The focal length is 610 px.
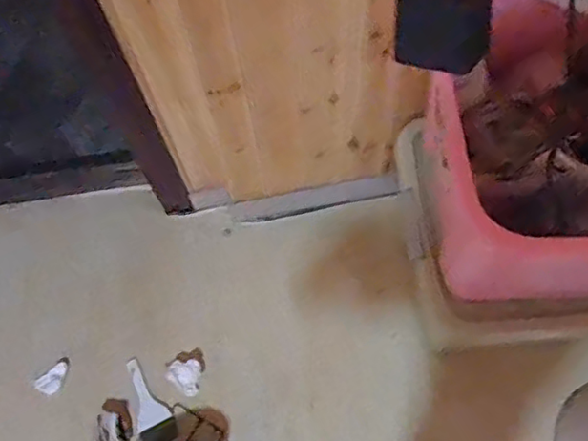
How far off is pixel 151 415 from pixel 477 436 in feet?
2.23

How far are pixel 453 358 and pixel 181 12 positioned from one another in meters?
0.91

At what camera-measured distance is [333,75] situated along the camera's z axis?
104.4cm

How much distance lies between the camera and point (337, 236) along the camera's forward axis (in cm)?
146.4

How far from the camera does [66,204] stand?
1.47m

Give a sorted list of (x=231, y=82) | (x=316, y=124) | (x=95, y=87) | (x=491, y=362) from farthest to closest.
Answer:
(x=95, y=87), (x=491, y=362), (x=316, y=124), (x=231, y=82)

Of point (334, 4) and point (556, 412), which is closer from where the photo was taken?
point (334, 4)

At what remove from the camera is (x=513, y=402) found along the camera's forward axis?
1.27 m

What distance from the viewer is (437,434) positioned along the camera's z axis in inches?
48.57

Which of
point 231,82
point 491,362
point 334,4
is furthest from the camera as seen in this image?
point 491,362

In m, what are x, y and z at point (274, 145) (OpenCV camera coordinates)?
(-0.040, -0.152, 1.226)

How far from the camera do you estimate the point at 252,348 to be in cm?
132.7

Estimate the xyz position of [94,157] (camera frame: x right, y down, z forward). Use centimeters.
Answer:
(-57.8, -18.1, 176.0)

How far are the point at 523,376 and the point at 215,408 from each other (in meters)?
0.67

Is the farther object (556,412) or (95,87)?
(95,87)

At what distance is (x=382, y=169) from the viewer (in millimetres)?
1365

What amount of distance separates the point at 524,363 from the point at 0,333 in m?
1.17

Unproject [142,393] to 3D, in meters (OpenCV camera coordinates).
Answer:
(-0.329, 0.377, 1.319)

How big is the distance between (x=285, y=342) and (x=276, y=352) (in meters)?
0.03

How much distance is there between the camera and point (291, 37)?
3.090 feet

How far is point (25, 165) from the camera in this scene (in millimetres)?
1669

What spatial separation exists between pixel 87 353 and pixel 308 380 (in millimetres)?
502

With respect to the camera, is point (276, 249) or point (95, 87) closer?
point (276, 249)
